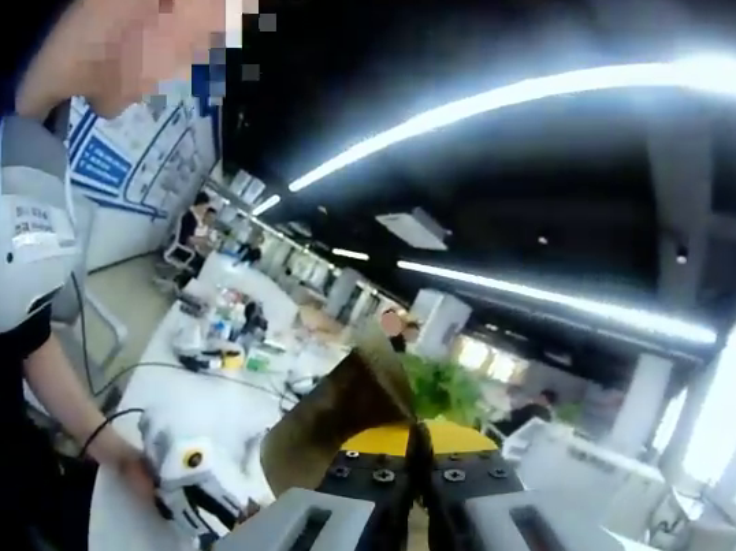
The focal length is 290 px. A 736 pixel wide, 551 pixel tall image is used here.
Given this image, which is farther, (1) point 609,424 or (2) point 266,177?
(2) point 266,177

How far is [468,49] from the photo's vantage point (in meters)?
1.48

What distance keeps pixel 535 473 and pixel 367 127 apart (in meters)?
3.26

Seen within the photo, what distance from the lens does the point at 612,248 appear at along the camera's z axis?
7.361 feet

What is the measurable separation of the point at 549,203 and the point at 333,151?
8.924 ft

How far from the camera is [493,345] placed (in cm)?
492.1

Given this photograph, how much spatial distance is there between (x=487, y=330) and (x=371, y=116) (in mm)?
4245

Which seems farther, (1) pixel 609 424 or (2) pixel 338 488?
(1) pixel 609 424

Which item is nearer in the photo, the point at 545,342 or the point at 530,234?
the point at 530,234

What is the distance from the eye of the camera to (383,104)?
8.074ft

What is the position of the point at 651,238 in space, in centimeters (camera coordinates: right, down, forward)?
(263.0, -41.4, 173.6)

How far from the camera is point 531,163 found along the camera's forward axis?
212.7 cm

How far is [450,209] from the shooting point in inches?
137.84

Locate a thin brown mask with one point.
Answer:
[330, 421]

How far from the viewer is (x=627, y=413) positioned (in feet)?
9.48

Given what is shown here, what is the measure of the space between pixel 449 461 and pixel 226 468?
46.4 cm

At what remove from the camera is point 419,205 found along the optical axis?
12.507 feet

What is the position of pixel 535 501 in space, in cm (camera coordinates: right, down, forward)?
(3.9, 5.6, 4.6)
